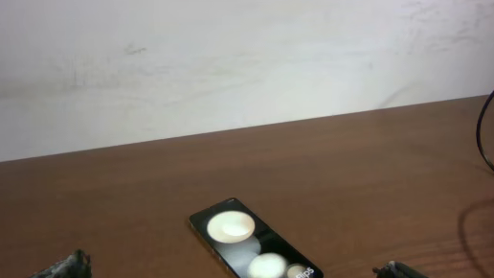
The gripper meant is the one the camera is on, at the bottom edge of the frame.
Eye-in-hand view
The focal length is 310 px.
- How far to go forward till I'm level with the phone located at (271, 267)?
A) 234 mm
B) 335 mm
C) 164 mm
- C)
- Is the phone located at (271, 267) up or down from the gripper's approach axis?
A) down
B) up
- A)
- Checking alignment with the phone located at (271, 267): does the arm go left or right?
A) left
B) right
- B)
